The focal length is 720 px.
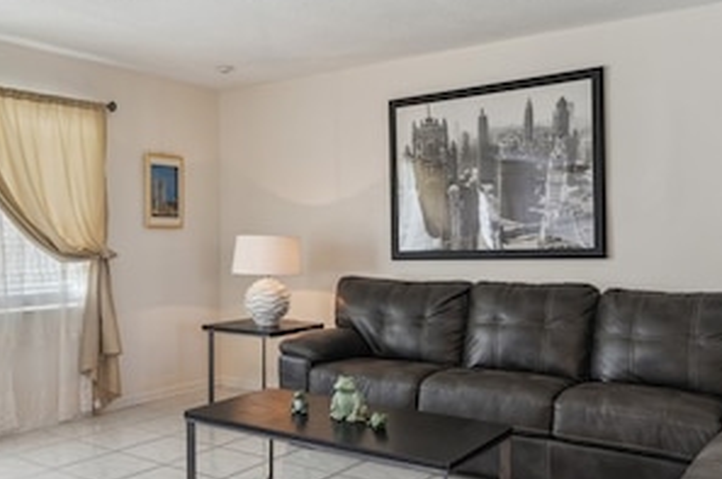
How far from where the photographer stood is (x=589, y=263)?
422 cm

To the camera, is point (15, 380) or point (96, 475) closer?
point (96, 475)

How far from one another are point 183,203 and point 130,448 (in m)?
2.05

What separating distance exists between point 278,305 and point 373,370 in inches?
37.3

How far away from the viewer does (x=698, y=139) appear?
3.92 meters

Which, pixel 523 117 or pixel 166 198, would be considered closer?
pixel 523 117

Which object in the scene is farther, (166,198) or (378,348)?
(166,198)

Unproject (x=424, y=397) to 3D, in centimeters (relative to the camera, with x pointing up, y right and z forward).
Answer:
(-79, 30, 363)

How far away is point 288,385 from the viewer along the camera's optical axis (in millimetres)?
4108

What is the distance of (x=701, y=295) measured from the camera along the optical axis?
366 cm

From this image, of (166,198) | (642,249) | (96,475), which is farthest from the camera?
(166,198)

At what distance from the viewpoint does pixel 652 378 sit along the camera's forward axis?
3.55 meters

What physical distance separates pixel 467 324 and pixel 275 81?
2.37 m

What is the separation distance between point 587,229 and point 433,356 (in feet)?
3.64

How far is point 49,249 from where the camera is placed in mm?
4294

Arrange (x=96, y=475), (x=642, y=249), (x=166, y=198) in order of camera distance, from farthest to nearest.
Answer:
(x=166, y=198) > (x=642, y=249) > (x=96, y=475)

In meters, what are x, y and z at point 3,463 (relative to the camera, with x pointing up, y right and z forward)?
(-1.18, -1.88, 3.62)

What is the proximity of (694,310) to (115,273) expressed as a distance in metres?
3.46

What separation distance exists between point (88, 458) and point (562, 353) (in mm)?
2541

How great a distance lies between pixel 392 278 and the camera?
4.83m

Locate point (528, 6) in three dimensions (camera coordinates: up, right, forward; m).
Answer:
(1.19, 0.84, 3.81)

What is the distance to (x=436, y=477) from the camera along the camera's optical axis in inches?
140

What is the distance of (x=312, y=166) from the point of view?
17.1 ft
